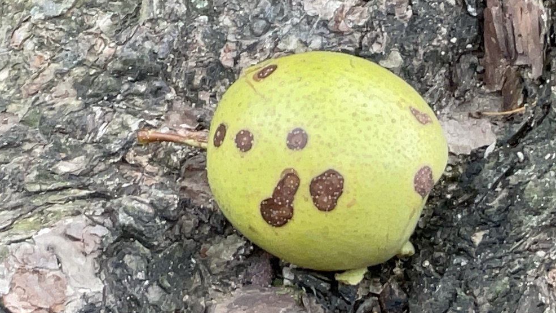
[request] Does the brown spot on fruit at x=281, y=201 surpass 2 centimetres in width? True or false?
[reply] False
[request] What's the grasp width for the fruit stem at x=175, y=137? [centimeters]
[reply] 0.3
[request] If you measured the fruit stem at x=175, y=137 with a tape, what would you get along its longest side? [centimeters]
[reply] 1.8
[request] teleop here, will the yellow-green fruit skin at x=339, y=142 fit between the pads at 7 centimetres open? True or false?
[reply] True
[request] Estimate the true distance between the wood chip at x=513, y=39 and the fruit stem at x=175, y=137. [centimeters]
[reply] 9.2
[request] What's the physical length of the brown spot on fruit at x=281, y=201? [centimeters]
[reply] 1.3
